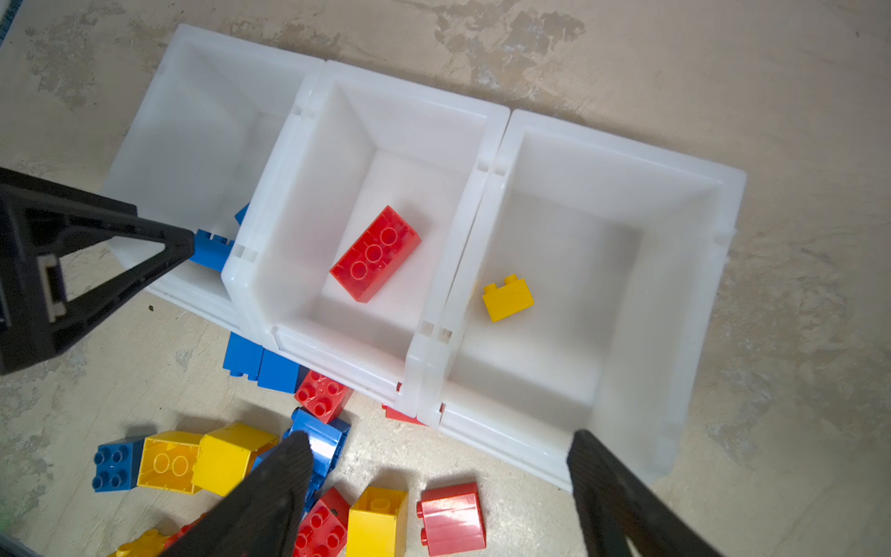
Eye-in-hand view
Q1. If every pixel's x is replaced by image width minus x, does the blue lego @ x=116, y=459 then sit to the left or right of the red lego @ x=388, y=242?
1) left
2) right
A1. 2)

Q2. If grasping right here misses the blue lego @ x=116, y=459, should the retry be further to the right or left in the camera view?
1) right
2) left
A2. 2)

